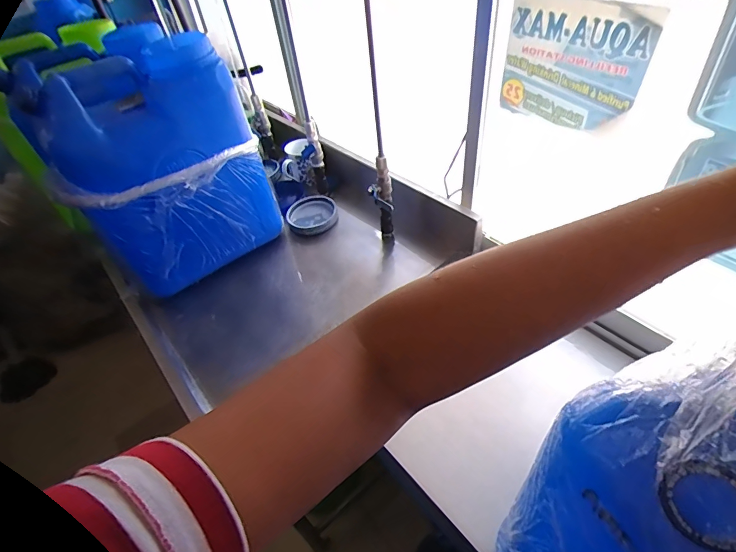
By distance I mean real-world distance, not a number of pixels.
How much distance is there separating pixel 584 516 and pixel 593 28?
0.54 meters

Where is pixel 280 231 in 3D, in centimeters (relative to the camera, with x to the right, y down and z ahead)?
(-20.1, -10.3, 91.3)

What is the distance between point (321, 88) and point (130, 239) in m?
0.64

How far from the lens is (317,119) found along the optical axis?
113.6 cm

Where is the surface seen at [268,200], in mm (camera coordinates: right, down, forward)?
(-212, -161, 843)

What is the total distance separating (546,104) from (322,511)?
1127 millimetres

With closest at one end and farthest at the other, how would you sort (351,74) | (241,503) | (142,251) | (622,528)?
(241,503) < (622,528) < (142,251) < (351,74)

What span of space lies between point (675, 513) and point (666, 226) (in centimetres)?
14.0

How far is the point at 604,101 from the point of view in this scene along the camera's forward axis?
52.5 centimetres

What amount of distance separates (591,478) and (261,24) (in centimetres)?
116.4

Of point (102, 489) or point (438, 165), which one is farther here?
point (438, 165)

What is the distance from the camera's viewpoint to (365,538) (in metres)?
1.25

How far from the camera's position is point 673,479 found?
7.51 inches

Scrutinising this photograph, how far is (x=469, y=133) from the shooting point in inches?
28.09

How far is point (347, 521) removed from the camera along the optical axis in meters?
1.26

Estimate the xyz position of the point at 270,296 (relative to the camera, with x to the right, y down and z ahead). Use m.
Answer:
(-0.198, 0.042, 0.809)

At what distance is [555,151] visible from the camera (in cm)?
71.1

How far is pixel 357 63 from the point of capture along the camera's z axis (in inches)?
42.48

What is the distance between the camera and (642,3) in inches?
17.46

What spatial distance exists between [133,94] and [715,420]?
2.734ft

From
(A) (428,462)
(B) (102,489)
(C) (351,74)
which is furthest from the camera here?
(C) (351,74)

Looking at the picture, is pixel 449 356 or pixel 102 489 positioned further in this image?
pixel 449 356

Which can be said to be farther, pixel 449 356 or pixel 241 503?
pixel 449 356
